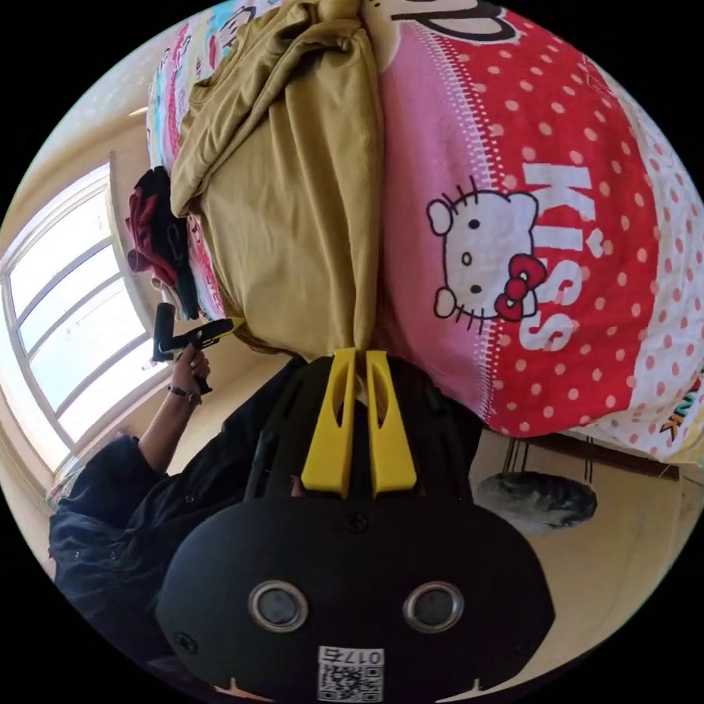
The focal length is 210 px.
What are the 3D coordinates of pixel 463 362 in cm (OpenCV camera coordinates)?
(7.2, 0.6, 12.6)

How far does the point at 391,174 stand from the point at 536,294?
100 mm

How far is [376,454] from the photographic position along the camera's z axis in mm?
65

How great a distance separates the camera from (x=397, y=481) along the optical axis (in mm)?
57

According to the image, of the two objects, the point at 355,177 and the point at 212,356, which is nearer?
the point at 355,177

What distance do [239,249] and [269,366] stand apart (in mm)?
1387

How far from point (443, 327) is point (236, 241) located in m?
0.27

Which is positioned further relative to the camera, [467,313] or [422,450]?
[467,313]

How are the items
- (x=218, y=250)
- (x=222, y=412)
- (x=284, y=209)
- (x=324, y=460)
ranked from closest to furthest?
(x=324, y=460), (x=284, y=209), (x=218, y=250), (x=222, y=412)

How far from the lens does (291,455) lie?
2.56 inches

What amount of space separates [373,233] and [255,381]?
1478 millimetres

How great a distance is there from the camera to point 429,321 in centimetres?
12.8

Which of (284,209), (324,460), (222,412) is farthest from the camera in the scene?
(222,412)

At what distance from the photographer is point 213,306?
515 mm

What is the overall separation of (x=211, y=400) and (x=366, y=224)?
1616mm

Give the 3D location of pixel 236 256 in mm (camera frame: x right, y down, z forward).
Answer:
(-157, -131, 247)

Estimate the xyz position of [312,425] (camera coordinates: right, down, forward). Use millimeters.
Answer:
(-15, 28, 76)

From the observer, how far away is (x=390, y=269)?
0.13 m

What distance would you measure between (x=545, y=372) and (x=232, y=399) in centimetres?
152.8

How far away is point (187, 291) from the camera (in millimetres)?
610

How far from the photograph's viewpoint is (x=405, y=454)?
0.06 meters

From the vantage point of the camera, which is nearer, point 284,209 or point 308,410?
point 308,410

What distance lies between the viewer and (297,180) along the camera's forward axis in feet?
0.43
